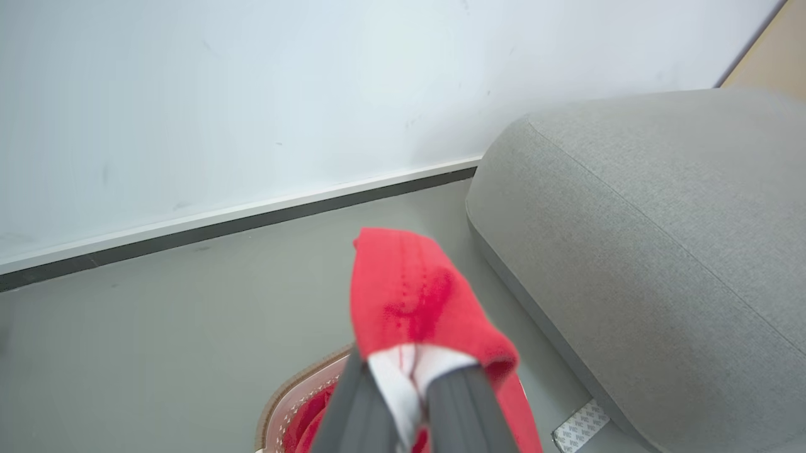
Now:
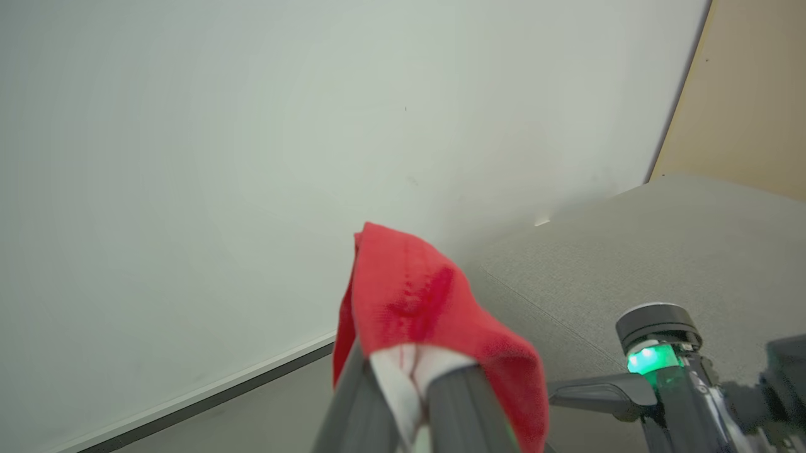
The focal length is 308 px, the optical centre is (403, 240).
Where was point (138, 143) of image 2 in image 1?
out of view
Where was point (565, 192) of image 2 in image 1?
[629, 77]
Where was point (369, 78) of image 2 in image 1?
out of view
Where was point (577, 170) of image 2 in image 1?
[654, 52]
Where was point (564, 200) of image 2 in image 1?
[625, 88]
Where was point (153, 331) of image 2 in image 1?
[115, 132]
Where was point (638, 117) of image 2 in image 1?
[742, 2]
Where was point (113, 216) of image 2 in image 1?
out of view
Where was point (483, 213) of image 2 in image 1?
[534, 76]
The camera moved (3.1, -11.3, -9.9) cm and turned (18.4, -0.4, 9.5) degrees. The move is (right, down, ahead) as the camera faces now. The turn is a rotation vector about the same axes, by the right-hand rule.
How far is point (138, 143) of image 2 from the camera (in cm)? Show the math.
Match in image 1: out of view, so can't triangulate
Depth by eye ≈ 44.4 cm
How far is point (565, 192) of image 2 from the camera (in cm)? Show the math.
Match in image 1: (629, 77)
Lens distortion: too large to triangulate
Depth by eye ≈ 112.4 cm
